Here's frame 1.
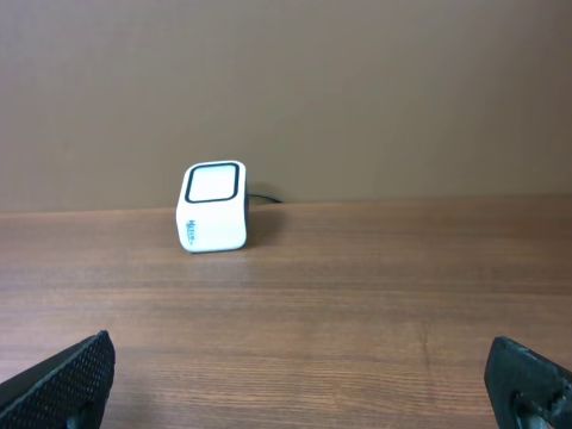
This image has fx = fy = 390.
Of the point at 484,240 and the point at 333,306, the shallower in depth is the point at 333,306.
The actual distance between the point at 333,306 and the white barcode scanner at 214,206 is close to 207 mm.
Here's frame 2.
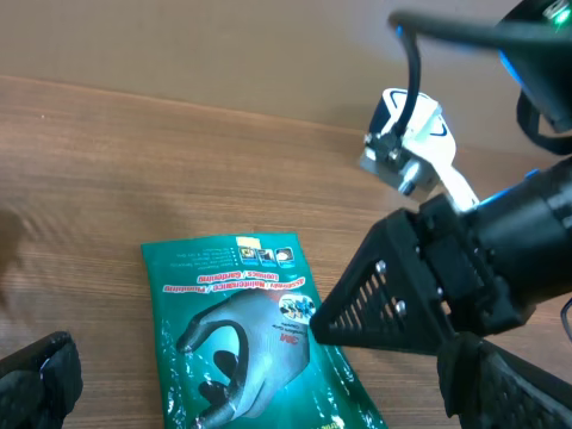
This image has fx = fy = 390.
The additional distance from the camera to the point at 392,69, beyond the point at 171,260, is 300 mm.
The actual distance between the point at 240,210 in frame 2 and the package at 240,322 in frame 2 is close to 158 mm.
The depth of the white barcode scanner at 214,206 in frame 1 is 508 mm.
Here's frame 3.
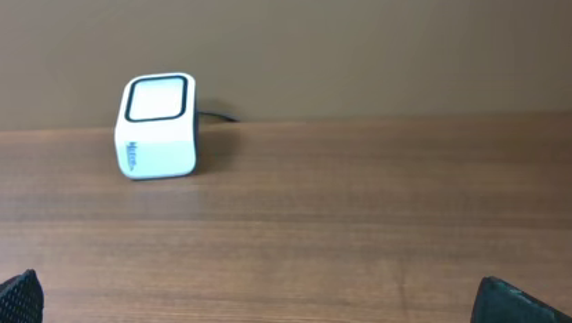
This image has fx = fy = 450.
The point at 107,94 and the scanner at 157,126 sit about 184 mm from each other.
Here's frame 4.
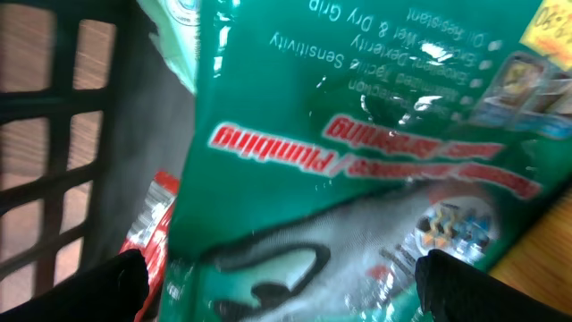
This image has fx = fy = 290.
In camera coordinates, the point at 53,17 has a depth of 93 mm.
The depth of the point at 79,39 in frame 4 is 103 mm.
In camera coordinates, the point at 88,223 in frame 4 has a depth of 153 mm.
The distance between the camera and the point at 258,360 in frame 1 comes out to 343 mm.
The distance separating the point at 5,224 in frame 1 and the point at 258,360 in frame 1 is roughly 578 mm.
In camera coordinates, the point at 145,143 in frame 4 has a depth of 144 mm.
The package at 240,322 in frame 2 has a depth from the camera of 271 mm.
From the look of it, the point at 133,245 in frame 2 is 330 mm from the camera.
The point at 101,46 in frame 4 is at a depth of 112 mm.
